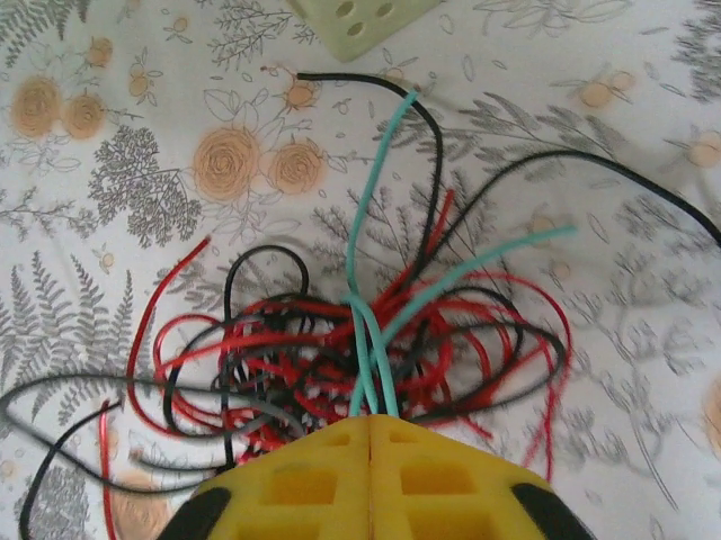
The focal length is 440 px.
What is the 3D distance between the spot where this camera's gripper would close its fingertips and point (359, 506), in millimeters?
35

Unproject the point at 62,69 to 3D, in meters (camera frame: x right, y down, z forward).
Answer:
(-0.187, -0.125, 0.270)

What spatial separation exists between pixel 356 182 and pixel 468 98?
6.4cm

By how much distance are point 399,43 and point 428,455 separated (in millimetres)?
197

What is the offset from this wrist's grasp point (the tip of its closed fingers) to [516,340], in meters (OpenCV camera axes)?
(0.063, -0.006, 0.092)

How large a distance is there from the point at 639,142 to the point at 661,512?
14.8 centimetres

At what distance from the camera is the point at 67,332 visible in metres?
0.257

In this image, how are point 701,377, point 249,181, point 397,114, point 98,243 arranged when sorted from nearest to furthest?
point 701,377 → point 397,114 → point 249,181 → point 98,243

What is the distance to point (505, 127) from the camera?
19.5 cm

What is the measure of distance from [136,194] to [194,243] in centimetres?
4.9

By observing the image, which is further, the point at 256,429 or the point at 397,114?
the point at 397,114

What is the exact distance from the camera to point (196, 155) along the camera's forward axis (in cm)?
23.9

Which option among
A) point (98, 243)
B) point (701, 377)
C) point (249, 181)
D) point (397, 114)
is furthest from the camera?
point (98, 243)

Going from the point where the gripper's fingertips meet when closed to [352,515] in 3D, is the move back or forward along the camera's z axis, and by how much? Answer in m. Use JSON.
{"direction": "back", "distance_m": 0.036}

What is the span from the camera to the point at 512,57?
0.196m

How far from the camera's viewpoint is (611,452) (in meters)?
0.176

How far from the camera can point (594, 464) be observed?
0.581ft

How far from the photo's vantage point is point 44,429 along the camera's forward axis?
0.257 meters

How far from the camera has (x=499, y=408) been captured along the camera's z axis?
18.9 cm

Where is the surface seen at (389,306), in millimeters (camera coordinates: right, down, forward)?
(10, 15, 177)

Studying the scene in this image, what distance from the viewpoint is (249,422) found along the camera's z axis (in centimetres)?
19.2

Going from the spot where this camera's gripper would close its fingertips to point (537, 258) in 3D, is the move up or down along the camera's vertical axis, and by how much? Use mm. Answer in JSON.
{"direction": "up", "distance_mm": 41}

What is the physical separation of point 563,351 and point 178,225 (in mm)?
201

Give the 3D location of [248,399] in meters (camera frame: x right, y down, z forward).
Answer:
(-0.049, 0.055, 0.185)

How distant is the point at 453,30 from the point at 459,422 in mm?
179

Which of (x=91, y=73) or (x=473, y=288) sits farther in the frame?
(x=91, y=73)

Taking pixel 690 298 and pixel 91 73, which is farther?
pixel 91 73
